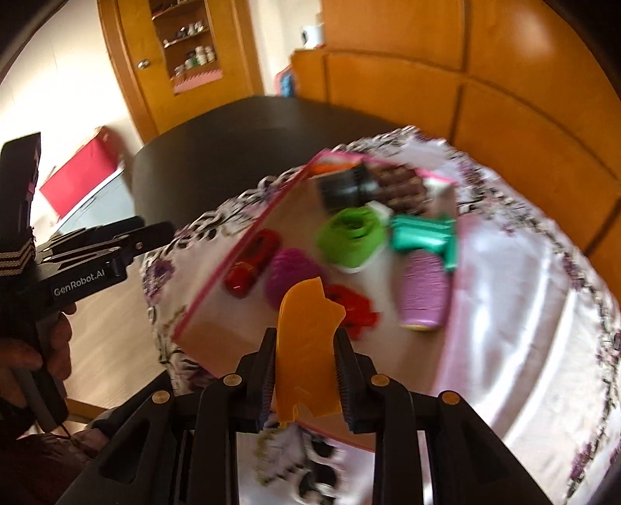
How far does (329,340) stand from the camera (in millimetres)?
100

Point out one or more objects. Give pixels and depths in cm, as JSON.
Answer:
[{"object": "magenta perforated ball", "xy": [289, 276], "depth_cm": 17.7}, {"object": "black cylinder", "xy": [346, 188], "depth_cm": 22.5}, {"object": "green cap", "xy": [353, 237], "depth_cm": 19.0}, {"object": "pink tray", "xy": [241, 249], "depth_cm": 21.2}, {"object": "red car", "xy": [252, 264], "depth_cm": 20.1}, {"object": "red block", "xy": [355, 307], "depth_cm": 17.5}]

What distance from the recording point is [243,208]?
0.288 metres

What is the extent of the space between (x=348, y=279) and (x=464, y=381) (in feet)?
0.444

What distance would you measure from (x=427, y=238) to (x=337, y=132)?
33.0 centimetres

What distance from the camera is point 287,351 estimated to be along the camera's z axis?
3.87 inches

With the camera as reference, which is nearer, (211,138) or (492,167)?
(492,167)

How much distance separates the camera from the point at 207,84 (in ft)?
3.975

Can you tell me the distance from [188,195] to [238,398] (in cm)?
34.6

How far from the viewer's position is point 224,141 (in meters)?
0.445

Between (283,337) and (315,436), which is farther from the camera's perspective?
(315,436)

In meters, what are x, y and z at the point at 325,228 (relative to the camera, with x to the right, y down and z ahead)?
(0.017, -0.037, 0.200)

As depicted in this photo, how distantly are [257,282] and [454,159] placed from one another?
0.378 m

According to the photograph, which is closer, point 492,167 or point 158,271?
point 158,271

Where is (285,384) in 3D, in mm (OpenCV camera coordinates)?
(-9, 48, 93)

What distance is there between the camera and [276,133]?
1.430 feet

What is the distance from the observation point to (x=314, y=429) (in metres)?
0.120

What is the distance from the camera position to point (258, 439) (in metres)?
0.140
